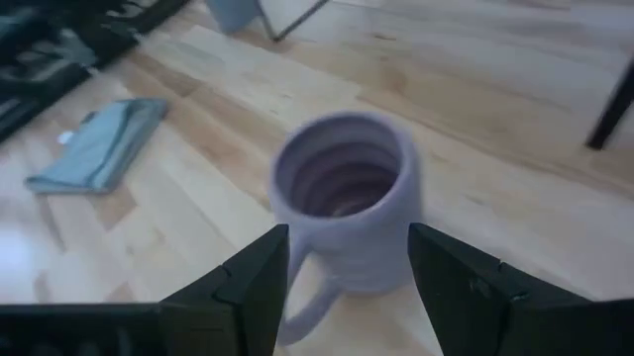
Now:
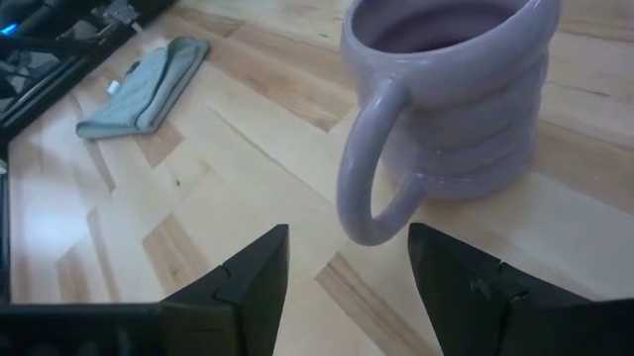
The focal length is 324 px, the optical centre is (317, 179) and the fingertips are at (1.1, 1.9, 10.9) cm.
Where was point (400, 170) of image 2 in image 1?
[319, 274]
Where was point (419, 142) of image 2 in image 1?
[328, 263]
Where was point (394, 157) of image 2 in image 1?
[313, 267]
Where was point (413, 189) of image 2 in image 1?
[331, 286]
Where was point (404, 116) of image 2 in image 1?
[314, 252]
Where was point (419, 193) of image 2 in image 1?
[337, 288]
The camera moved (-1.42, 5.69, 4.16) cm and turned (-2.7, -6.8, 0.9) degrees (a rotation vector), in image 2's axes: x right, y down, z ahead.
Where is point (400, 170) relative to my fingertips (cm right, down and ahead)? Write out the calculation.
In image 1: (319, 274)
Lens distortion: small
Corrected for the turn = (319, 274) rotated by (2.7, 6.8, -0.9) degrees = (359, 258)
Disparity in y = 258 − 170 = 88 px
Pixels from centre = 258 − 179 = 79 px
Depth = (focal length × move down − pixels from centre × move ahead) ÷ disparity = (324 × 5.69 − 79 × 4.16) ÷ 88 = (1843.56 − 328.64) ÷ 88 = 1514.92 ÷ 88 = 17.2 cm
Right of the camera = (x − centre x) × depth ÷ focal length = (400 − 317) × 17.2 ÷ 324 = 4.4 cm
Down from the camera = (y − centre y) × depth ÷ focal length = (170 − 179) × 17.2 ÷ 324 = -0.5 cm
Offset = (right, down, depth) − fingertips = (4.4, -0.5, 17.2) − (1.1, 1.9, 10.9) = (3.3, -2.4, 6.3) cm
Would the fingertips close on that exact spot? no
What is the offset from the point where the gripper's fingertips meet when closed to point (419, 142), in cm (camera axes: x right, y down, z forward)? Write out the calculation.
In image 1: (328, 263)
Lens distortion: small
Corrected for the turn = (328, 263) rotated by (2.7, 6.8, -0.9) degrees = (368, 247)
Disparity in y = 247 − 142 = 105 px
Pixels from centre = 247 − 179 = 68 px
Depth = (focal length × move down − pixels from centre × move ahead) ÷ disparity = (324 × 5.69 − 68 × 4.16) ÷ 105 = (1843.56 − 282.88) ÷ 105 = 1560.68 ÷ 105 = 14.9 cm
Right of the camera = (x − centre x) × depth ÷ focal length = (419 − 317) × 14.9 ÷ 324 = 4.7 cm
Down from the camera = (y − centre y) × depth ÷ focal length = (142 − 179) × 14.9 ÷ 324 = -1.7 cm
Offset = (right, down, depth) − fingertips = (4.7, -1.7, 14.9) − (1.1, 1.9, 10.9) = (3.6, -3.6, 4.0) cm
Would the fingertips close on that exact spot? no
